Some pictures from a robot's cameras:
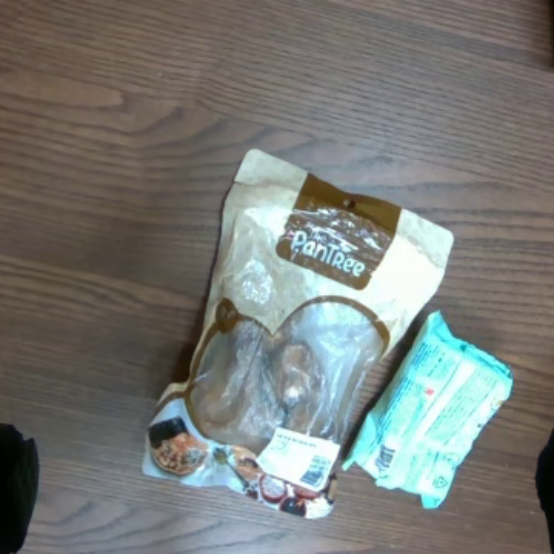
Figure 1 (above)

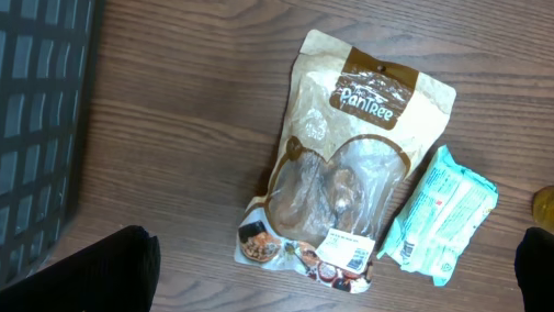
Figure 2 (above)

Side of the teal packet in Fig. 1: right.
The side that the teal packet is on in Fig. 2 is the right.
